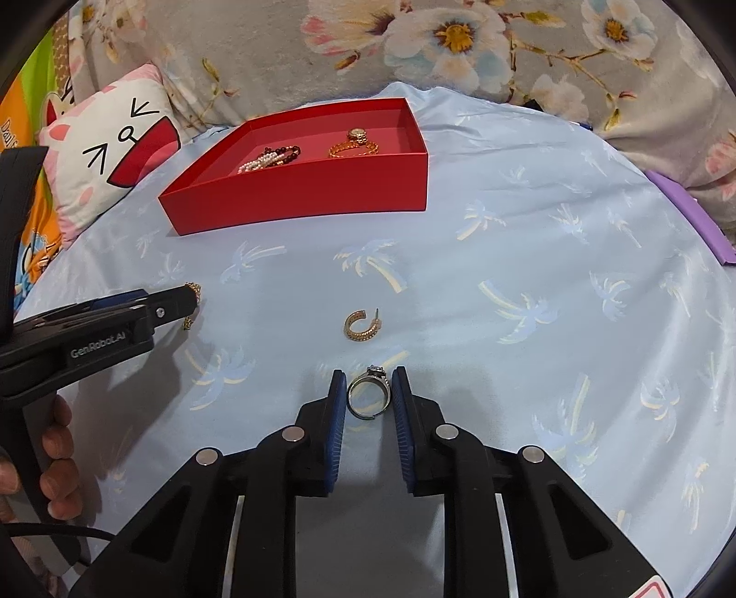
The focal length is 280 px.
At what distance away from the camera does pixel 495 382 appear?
0.121 m

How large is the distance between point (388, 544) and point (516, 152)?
1.236 ft

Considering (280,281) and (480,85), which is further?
(480,85)

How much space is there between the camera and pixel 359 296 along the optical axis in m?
0.162

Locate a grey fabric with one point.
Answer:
(460,55)

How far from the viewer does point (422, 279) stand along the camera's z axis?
0.167 m

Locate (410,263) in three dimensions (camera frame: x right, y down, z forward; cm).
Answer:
(2.5, -2.9, 17.6)

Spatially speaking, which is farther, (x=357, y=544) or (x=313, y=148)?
(x=313, y=148)

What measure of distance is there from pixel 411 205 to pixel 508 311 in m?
0.112

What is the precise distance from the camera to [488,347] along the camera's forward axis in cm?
13.3

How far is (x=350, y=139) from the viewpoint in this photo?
33.2 cm

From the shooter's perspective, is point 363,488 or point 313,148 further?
point 313,148

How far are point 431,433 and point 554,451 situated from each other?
7.1cm

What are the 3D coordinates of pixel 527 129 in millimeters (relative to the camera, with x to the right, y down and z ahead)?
(222, -254, 297)

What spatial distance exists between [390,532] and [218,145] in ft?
1.320

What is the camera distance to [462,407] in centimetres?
11.6

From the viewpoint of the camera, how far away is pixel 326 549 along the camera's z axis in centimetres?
8.1

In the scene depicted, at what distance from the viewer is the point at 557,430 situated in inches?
3.96
